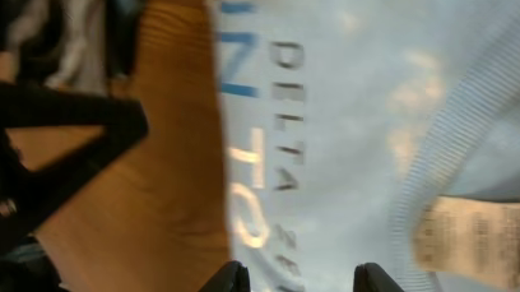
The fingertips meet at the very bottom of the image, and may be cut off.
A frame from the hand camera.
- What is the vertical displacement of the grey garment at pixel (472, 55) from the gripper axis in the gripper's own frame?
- up: 3.6 cm
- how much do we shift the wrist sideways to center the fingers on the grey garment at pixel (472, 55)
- right: 6.0 cm
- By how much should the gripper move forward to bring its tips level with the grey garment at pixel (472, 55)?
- about 7.1 cm
